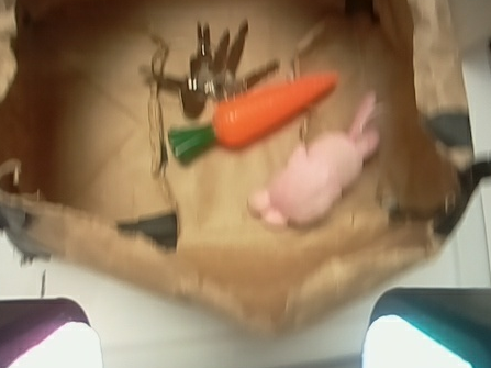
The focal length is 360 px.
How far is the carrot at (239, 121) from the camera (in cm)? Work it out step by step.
Real size: about 12.9 cm
Endpoints: (173, 149), (336, 81)
Size in pixels = sqrt((336 - 173)^2 + (149 - 81)^2) = 177 px
Distance from the camera = focal length * real size / size in pixels = 360 * 12.9 / 177 = 26.2 cm
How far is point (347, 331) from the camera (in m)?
0.252
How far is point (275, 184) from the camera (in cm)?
23.8
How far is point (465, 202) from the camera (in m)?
0.147
